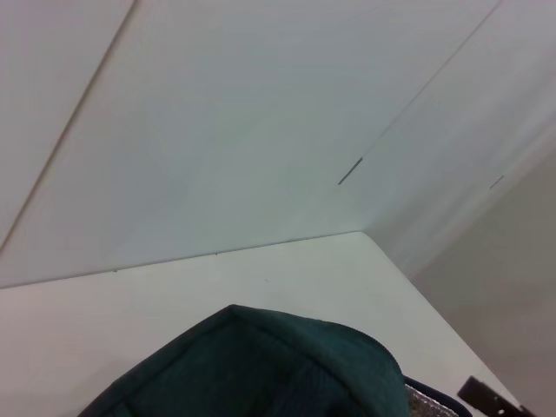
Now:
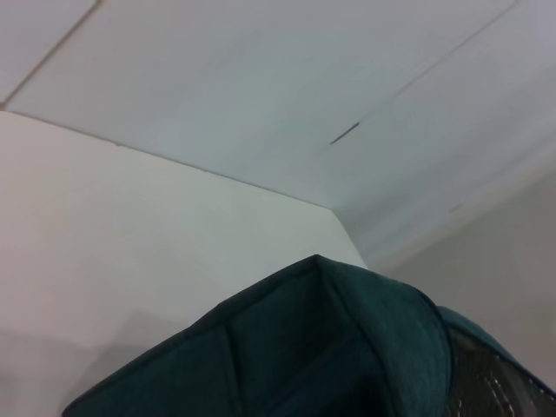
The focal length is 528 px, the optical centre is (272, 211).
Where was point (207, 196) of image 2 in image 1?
[217, 283]
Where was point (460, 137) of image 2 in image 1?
[479, 128]
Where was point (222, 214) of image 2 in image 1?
[237, 295]
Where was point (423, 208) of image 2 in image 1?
[461, 194]
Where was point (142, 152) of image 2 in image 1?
[139, 263]
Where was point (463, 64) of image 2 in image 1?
[460, 72]
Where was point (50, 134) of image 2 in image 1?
[37, 290]
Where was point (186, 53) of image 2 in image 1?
[151, 177]
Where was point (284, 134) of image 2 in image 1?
[284, 196]
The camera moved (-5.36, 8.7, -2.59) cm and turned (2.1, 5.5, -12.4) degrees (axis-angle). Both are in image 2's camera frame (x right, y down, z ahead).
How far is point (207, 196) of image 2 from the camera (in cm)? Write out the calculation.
Match in image 1: (217, 283)
Lens distortion: small
Without the rotation = (217, 283) rotated by (-2.1, -5.5, 12.4) degrees = (148, 285)
Shift in y = 285 − 196 = 89 px
Pixels from centre = 285 − 211 = 74 px
Depth = (focal length × move down − pixels from centre × move ahead) / shift = (528 × 8.7 − 74 × (-2.59)) / 89 = (4593.6 − (-191.66)) / 89 = 4785.26 / 89 = 53.8 cm
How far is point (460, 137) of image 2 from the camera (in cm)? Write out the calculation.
Match in image 1: (479, 128)
Lens distortion: small
Without the rotation = (479, 128) rotated by (-2.1, -5.5, 12.4) degrees = (433, 189)
Shift in y = 189 − 137 = 52 px
Pixels from centre = 189 − 211 = -22 px
Depth = (focal length × move down − pixels from centre × move ahead) / shift = (528 × 8.7 − (-22) × (-2.59)) / 52 = (4593.6 − 56.98) / 52 = 4536.62 / 52 = 87.2 cm
